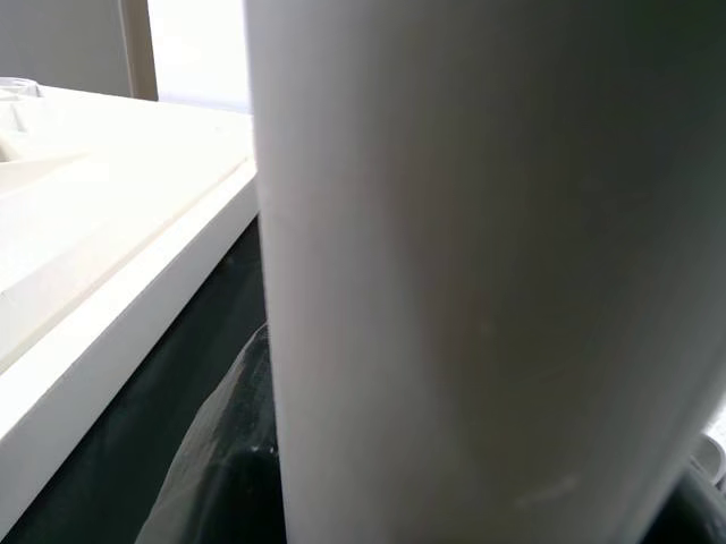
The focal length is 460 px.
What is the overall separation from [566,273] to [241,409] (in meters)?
0.046

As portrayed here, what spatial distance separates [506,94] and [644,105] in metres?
0.013

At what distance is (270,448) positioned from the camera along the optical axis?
0.206ft

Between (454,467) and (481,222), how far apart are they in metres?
0.034

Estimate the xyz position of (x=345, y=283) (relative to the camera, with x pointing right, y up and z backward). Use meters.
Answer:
(-0.002, -0.003, -0.058)

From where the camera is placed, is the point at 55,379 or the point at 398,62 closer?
the point at 398,62

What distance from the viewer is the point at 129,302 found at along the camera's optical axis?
0.199 m

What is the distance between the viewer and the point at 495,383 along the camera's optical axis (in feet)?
0.181

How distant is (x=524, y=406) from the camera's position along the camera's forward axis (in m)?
0.056

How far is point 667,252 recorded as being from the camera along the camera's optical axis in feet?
0.160

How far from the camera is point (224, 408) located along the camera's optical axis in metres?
0.066

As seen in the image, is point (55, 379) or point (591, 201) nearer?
point (591, 201)

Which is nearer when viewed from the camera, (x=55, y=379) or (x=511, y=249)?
(x=511, y=249)

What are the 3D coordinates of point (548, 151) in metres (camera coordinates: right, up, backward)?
(0.019, 0.011, -0.046)

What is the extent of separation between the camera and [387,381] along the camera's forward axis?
0.059m

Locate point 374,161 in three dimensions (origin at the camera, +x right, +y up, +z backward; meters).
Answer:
(0.002, 0.011, -0.052)

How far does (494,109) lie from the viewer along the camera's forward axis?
0.046 metres

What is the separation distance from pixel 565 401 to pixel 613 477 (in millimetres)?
16

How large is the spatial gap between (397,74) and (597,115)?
0.066 feet

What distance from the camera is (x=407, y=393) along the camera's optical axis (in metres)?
0.059

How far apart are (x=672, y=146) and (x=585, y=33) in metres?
0.014
